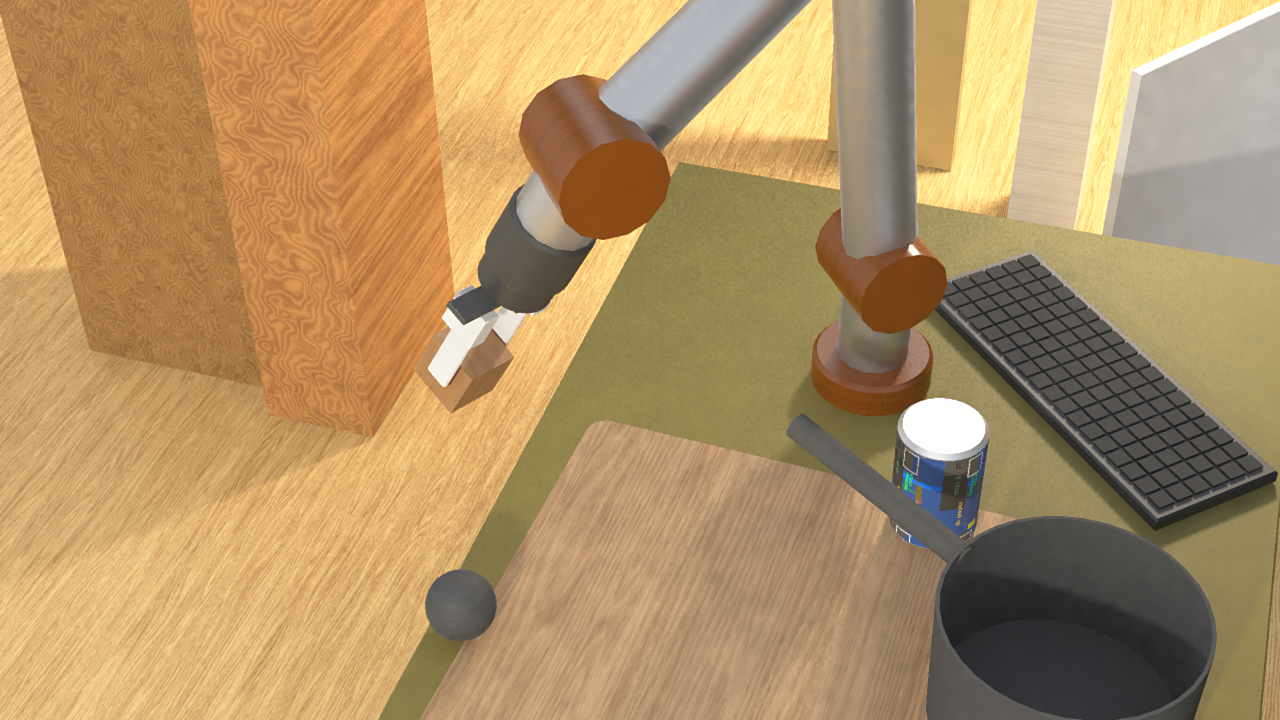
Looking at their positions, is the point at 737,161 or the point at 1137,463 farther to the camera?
the point at 737,161

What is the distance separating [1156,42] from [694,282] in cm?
199.7

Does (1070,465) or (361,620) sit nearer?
(1070,465)

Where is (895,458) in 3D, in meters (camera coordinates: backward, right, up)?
(-1.537, 0.210, -0.081)

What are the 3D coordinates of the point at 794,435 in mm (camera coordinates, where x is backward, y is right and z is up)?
(-1473, 121, -59)

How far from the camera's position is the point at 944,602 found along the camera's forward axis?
4.626ft

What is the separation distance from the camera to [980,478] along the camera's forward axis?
1527mm

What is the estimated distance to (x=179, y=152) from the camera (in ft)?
8.39

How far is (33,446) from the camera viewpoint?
2723 millimetres

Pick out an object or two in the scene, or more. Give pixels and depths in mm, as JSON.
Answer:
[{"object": "ball", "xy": [460, 605], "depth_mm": 1457}, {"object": "keyboard", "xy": [1101, 391], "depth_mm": 1686}]

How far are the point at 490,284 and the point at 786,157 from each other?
1893mm

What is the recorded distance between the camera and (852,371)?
168.4cm

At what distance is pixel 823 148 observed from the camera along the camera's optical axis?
129.16 inches

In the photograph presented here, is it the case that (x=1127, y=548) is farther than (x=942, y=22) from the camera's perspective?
No

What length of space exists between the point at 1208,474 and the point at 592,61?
2099mm

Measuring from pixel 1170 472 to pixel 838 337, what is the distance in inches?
12.30

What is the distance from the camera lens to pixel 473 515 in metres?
2.60

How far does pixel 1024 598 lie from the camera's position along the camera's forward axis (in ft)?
4.86
